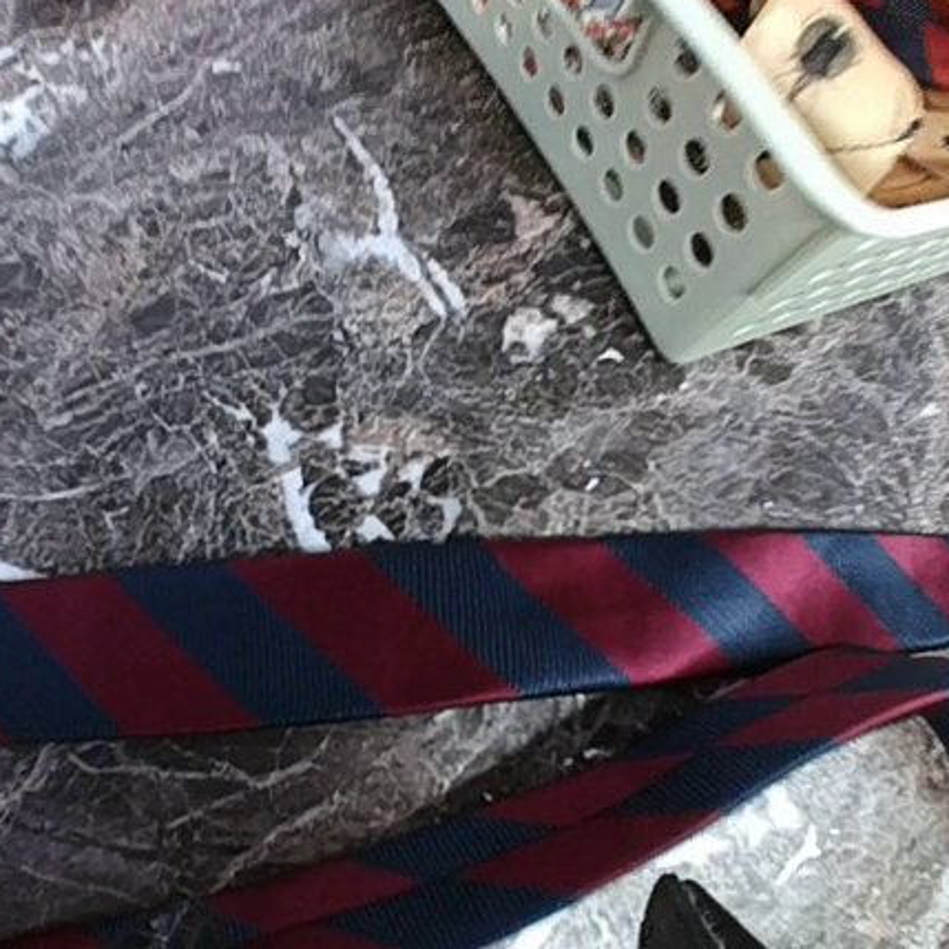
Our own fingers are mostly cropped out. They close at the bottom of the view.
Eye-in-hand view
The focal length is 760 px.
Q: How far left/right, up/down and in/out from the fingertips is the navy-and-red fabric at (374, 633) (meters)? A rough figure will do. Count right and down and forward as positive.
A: (-0.01, 0.00, 0.07)
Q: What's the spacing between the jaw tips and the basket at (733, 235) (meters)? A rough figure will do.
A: 0.14
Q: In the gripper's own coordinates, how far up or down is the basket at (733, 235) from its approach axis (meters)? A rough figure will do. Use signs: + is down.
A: -0.09
